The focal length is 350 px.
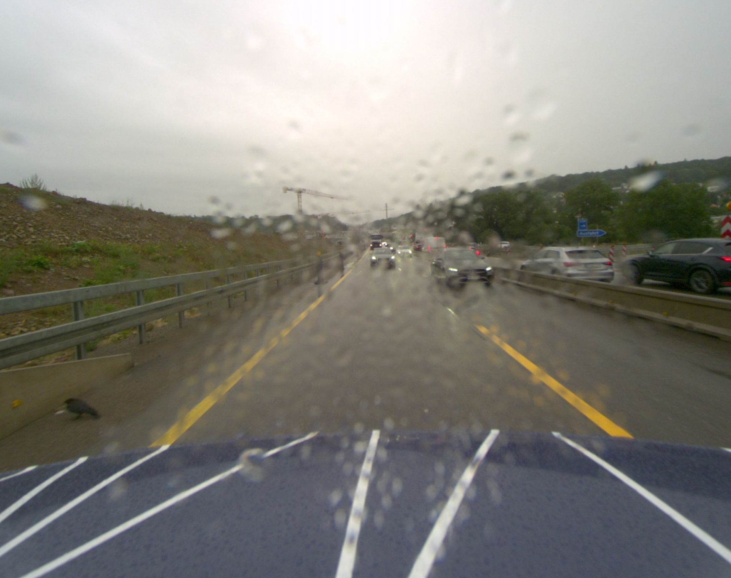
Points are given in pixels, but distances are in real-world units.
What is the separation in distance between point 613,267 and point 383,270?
15280 millimetres

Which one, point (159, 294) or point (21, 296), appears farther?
point (21, 296)

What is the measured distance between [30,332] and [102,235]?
9525mm

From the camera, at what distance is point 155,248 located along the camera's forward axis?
16685mm

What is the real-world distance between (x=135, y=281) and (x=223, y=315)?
4112 mm

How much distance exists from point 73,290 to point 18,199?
23.3 feet

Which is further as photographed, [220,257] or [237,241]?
[237,241]

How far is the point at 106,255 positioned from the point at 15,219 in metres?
2.78

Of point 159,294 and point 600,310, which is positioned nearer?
point 159,294

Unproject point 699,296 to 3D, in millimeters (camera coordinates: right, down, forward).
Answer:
(9812, 226, 10031)

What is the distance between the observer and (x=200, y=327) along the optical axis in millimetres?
8643

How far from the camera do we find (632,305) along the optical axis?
7.13 metres

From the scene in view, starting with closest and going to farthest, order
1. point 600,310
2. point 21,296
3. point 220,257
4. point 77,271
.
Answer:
point 600,310 → point 21,296 → point 77,271 → point 220,257

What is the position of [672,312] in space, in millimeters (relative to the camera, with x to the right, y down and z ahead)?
(5520, 414, 6175)

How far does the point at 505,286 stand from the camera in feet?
45.7

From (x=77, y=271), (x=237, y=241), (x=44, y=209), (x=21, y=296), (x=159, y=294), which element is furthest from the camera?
(x=237, y=241)

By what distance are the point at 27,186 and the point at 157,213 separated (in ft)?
32.1

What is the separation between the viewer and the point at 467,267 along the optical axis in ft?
45.6

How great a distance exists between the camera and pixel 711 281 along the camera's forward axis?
9.56 metres

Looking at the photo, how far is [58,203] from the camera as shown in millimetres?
15570

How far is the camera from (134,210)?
21746mm

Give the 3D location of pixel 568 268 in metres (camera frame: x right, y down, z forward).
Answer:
(6.61, -0.68, 11.12)

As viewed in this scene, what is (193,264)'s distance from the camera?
1745 centimetres
